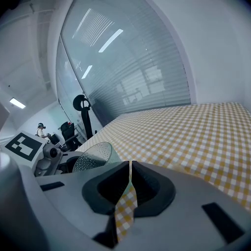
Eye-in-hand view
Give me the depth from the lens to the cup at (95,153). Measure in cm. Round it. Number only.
14

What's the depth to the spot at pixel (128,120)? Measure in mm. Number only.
459

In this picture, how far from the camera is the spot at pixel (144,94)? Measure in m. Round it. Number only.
0.45

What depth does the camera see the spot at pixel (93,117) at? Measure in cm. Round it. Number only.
111

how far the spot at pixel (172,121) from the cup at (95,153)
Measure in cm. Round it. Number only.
27

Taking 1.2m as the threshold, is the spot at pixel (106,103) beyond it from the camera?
no

